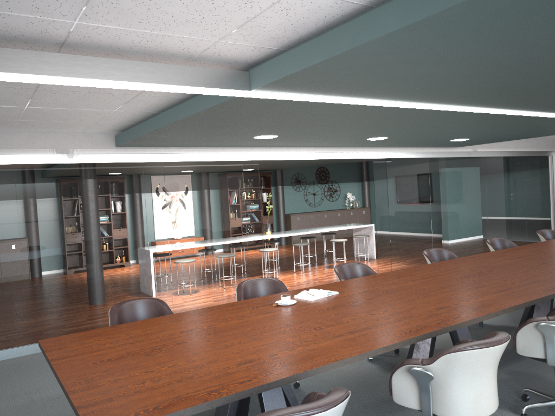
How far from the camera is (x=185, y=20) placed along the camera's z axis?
1.99 m

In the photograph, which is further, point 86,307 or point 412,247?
point 412,247

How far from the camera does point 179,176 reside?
561 centimetres

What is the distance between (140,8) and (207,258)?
4.21 meters

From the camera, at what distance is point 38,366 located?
172 inches

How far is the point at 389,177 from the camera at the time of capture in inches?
295

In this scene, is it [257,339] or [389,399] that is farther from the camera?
[389,399]

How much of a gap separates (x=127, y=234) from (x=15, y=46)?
10.8 ft

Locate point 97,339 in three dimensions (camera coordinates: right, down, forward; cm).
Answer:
(-99, 73, 265)

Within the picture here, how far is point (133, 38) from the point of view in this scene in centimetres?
218

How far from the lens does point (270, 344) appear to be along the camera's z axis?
2382 mm

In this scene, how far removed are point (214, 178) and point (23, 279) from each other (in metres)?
2.33

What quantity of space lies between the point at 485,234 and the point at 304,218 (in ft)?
17.9

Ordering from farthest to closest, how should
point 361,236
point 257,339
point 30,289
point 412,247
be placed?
1. point 361,236
2. point 412,247
3. point 30,289
4. point 257,339

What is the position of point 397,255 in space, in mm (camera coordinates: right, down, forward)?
(1891, 747, 7572)

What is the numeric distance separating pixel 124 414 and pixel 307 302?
1699 mm

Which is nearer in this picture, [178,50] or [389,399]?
[178,50]

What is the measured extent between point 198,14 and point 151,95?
157cm

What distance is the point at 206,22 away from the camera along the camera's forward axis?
6.65 feet

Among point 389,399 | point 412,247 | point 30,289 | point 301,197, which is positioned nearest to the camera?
point 389,399

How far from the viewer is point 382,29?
1.83 metres

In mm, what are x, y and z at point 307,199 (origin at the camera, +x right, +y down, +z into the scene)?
(868, -258, 13861)

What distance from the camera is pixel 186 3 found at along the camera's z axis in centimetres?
182
